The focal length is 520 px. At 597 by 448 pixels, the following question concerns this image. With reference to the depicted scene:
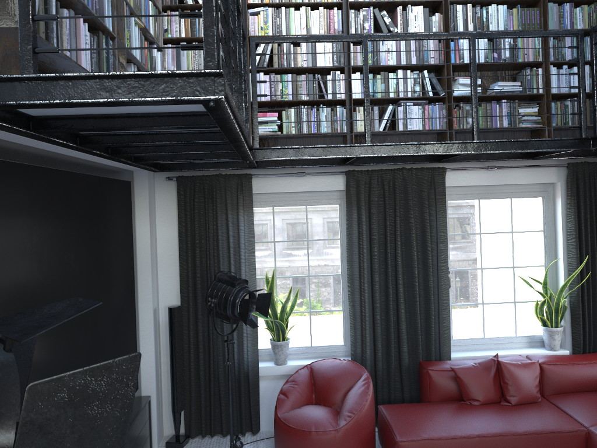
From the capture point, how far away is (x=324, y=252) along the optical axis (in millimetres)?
4979

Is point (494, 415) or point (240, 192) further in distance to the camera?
point (240, 192)

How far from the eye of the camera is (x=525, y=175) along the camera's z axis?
4926 mm

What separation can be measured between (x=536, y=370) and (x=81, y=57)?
4.21m

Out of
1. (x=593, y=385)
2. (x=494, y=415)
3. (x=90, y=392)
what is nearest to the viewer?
(x=90, y=392)

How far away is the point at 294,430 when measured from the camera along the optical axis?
394 centimetres

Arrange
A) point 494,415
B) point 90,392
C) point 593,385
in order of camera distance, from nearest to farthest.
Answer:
point 90,392
point 494,415
point 593,385

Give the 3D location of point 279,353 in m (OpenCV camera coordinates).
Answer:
(-0.17, 1.38, 4.74)

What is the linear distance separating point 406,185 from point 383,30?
1.41m

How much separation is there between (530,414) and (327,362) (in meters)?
1.65

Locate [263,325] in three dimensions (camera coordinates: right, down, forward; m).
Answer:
(-0.34, 1.17, 4.95)

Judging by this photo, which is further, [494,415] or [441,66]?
[441,66]

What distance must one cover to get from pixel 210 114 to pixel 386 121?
296cm

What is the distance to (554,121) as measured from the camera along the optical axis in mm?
4660

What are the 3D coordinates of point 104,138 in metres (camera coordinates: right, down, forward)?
(-1.04, -0.35, 2.78)

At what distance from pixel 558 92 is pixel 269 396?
3831 millimetres

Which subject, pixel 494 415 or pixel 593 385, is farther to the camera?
pixel 593 385

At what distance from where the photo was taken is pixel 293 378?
447 cm

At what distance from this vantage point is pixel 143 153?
3.32m

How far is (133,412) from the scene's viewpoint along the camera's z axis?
4107 millimetres

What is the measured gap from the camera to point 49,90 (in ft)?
5.37

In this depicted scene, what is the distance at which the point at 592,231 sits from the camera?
4848 millimetres

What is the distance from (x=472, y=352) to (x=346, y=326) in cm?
124
